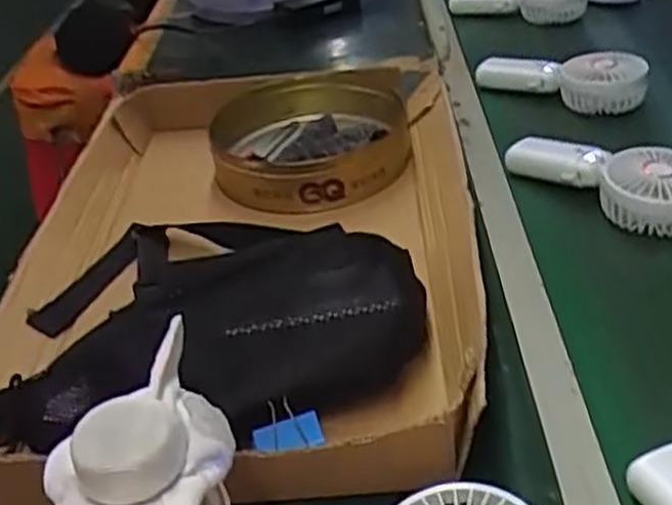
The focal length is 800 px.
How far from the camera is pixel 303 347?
0.501 meters

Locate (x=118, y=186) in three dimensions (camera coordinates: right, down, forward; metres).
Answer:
(-0.219, -0.066, 0.810)

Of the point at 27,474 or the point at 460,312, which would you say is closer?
the point at 27,474

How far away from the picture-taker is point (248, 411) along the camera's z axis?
0.475 m

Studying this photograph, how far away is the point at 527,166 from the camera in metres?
0.731

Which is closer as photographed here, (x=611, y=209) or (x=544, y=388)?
(x=611, y=209)

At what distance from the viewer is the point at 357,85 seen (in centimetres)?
80.4

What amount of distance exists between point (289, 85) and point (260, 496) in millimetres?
471

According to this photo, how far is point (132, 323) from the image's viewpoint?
514 mm

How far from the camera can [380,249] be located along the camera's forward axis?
566mm

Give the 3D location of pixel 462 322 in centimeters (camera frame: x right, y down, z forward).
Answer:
(8.3, 4.6, 52.5)

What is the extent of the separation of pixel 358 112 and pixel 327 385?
1.275 ft

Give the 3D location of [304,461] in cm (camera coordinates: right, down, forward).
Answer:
(-1.7, 11.1, 42.5)

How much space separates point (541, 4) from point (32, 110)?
835mm

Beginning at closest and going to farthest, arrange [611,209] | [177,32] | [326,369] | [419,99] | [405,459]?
[405,459], [326,369], [611,209], [419,99], [177,32]

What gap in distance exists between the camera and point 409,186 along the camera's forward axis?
752 mm

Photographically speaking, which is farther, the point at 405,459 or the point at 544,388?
the point at 544,388

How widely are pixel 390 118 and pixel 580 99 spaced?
21.5cm

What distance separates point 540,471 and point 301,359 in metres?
0.153

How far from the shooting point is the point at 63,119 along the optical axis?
1.351m

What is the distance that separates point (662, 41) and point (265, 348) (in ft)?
2.998

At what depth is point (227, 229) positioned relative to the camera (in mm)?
655

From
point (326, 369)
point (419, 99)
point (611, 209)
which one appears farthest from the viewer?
point (419, 99)
